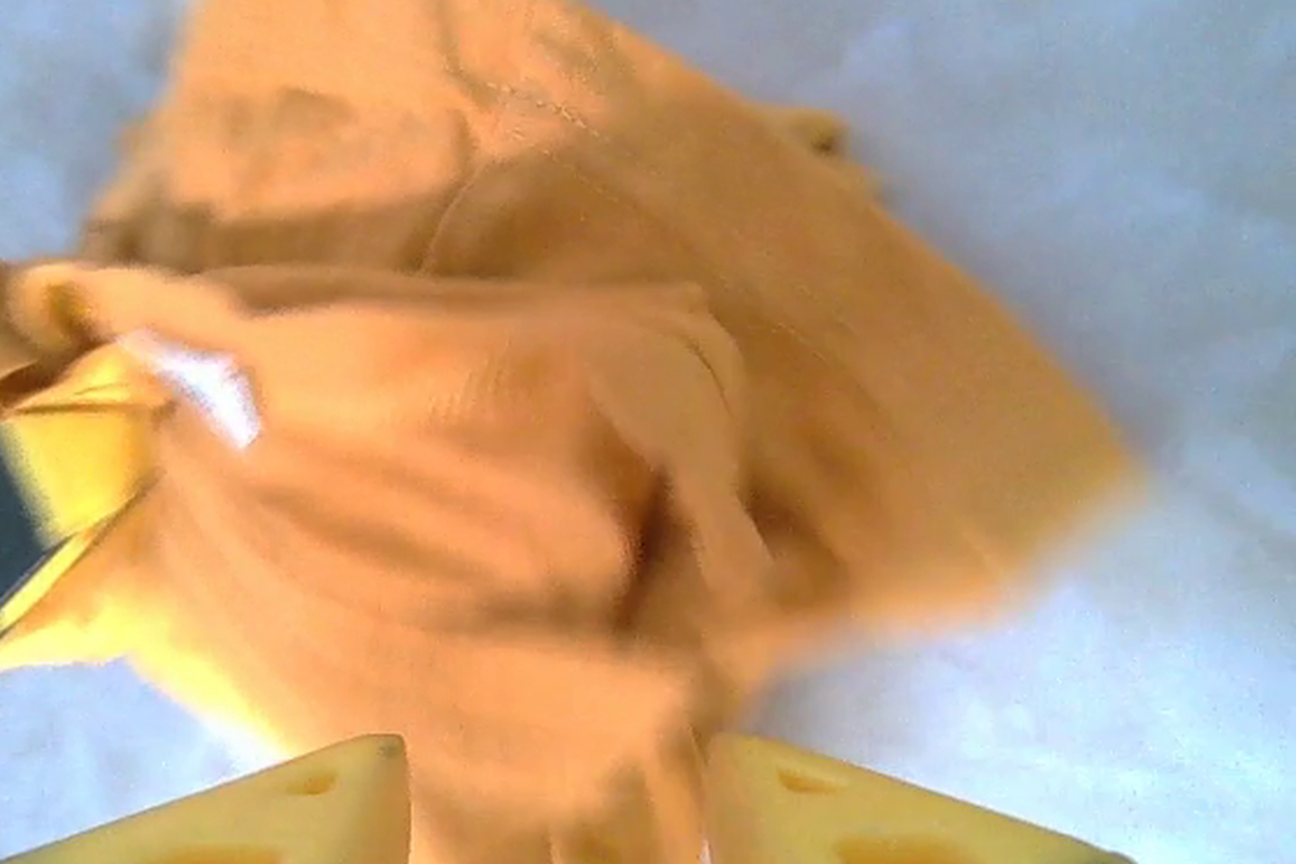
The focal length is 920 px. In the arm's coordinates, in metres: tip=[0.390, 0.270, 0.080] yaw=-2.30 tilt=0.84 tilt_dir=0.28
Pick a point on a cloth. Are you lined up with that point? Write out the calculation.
Cloth: at (855, 442)
Where the gripper would land if it went straight down: (855, 644)
Error right in the picture ≈ 0.004 m
Error up in the picture ≈ 0.033 m
Picture right, in the arm's axes = (cos(yaw), sin(yaw)) = (cos(-2.30), sin(-2.30)) = (-0.666, -0.746)
Picture up, in the arm's axes = (-sin(yaw), cos(yaw)) = (0.746, -0.666)
Move = error right × picture right + error up × picture up = 0.004 × (-0.666, -0.746) + 0.033 × (0.746, -0.666) = (0.022, -0.025) m
New position = tip + move = (0.390, 0.270) + (0.022, -0.025) = (0.412, 0.245) m
Length of the move = √(0.022² + (-0.025)²) = 0.033 m
Lined up (within 0.02 m)? 0.033 ≥ 0.02, so no
